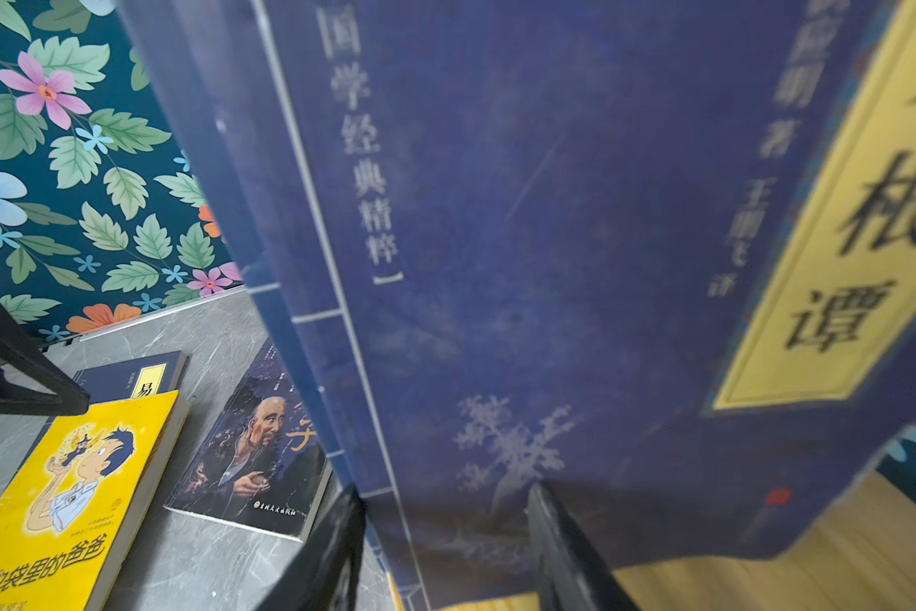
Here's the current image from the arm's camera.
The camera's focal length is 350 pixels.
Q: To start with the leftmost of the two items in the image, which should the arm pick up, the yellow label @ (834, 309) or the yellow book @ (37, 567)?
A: the yellow book
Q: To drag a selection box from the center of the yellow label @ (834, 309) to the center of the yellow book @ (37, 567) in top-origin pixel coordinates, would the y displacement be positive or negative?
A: positive
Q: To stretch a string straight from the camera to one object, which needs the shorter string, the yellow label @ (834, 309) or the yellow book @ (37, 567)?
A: the yellow label
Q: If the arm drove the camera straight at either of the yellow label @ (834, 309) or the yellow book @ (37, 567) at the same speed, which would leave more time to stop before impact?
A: the yellow book
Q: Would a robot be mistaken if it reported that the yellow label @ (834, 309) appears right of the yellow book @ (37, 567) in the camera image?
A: no
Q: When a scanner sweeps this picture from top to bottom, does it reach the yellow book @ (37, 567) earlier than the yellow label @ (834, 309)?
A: no
